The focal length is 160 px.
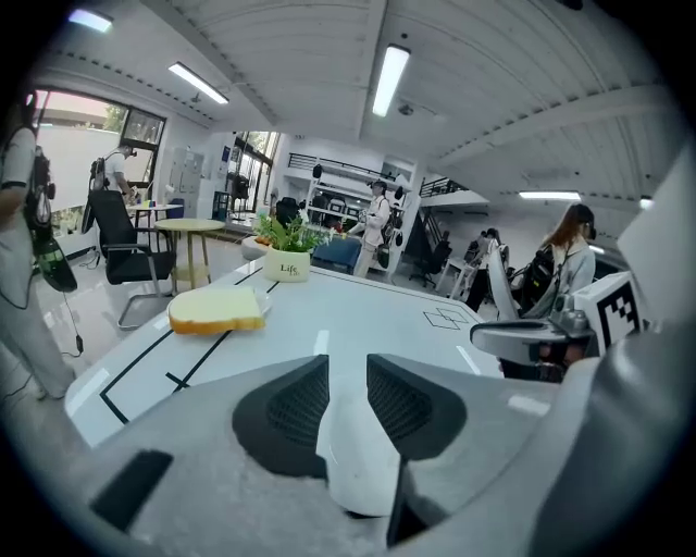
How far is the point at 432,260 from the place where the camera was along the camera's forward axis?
139.97 inches

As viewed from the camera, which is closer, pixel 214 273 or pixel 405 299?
pixel 405 299

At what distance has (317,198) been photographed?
3.021 meters

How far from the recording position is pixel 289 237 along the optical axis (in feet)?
1.292

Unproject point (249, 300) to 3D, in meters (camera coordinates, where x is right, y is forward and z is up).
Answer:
(-0.154, 0.234, -0.044)

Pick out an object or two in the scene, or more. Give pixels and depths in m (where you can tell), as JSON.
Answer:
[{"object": "black chair", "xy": [125, 249]}, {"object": "green leafy plant", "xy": [285, 233], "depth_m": 0.389}]

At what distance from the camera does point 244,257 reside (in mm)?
2472

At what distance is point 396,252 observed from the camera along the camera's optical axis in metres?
3.557

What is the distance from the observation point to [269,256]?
0.379 meters

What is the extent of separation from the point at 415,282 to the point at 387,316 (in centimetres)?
349.6

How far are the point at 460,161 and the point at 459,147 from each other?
0.507 m

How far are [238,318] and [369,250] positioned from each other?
2044 mm

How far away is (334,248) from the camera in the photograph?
7.734 ft

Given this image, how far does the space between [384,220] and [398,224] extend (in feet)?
4.474

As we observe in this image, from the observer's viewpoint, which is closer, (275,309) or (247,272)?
(275,309)

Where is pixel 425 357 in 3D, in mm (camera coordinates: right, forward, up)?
(139, 258, -151)

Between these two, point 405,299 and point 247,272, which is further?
point 405,299

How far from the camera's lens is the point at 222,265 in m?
2.038
